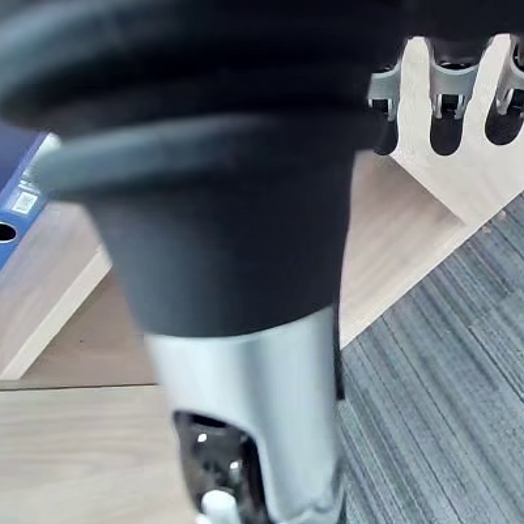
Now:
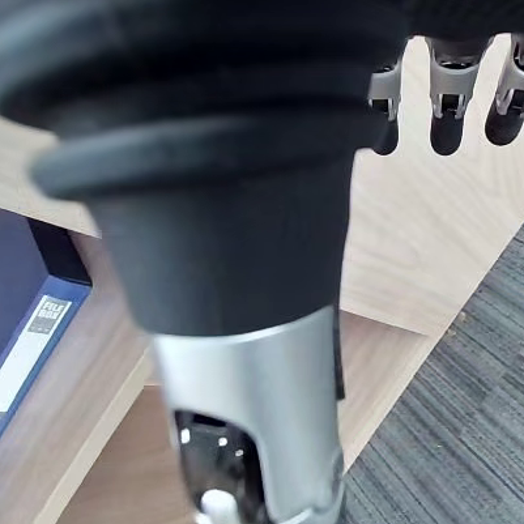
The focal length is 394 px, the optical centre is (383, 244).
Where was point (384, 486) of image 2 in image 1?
[388, 356]
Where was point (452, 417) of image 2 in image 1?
[467, 309]
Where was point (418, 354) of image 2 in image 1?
[448, 243]
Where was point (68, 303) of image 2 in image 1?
hidden
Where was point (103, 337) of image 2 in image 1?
hidden
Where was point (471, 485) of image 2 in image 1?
[470, 370]
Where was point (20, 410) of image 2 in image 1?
hidden
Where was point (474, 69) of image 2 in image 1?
on the gripper
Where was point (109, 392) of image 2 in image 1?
hidden
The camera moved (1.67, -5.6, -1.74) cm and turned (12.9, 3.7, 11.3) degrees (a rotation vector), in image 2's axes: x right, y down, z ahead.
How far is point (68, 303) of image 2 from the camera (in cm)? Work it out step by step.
In image 1: hidden, so can't triangulate
Depth by eye ≈ 34.6 cm
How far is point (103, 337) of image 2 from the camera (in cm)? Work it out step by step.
In image 1: hidden, so can't triangulate
Depth by eye ≈ 32.7 cm
